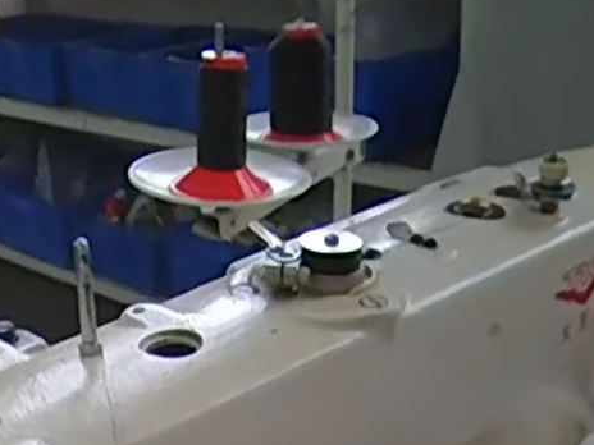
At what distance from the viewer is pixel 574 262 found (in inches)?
17.25

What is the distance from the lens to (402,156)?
169.4 centimetres

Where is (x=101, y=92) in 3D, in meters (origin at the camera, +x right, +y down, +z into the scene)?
(-0.499, -0.332, 2.275)

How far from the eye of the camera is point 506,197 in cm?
45.6

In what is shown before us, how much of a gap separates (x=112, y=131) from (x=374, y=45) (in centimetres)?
87.8

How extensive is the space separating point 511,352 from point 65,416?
8.76 inches

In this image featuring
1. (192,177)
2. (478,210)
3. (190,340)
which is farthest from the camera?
(192,177)

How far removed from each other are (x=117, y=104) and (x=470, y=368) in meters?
1.970

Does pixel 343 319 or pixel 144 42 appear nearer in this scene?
pixel 343 319

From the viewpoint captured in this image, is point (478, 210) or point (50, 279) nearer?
point (478, 210)

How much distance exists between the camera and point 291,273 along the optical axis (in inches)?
13.29

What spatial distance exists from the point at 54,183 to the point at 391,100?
1281 millimetres

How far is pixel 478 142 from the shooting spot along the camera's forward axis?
1670 millimetres

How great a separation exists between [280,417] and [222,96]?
0.323 meters

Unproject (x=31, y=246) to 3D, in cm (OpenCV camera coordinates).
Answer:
(-78.8, 7.0, 263.9)

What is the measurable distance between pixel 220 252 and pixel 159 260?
0.252 meters

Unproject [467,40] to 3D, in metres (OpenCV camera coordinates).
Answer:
(0.301, -0.322, 1.598)

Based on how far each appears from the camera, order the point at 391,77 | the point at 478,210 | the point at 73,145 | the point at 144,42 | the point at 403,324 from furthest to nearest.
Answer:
the point at 73,145, the point at 144,42, the point at 391,77, the point at 478,210, the point at 403,324

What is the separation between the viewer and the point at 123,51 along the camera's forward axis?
7.055 ft

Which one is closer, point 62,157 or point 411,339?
point 411,339

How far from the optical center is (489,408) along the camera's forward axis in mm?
403

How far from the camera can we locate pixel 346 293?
1.140 ft

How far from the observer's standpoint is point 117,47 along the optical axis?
215.5 centimetres
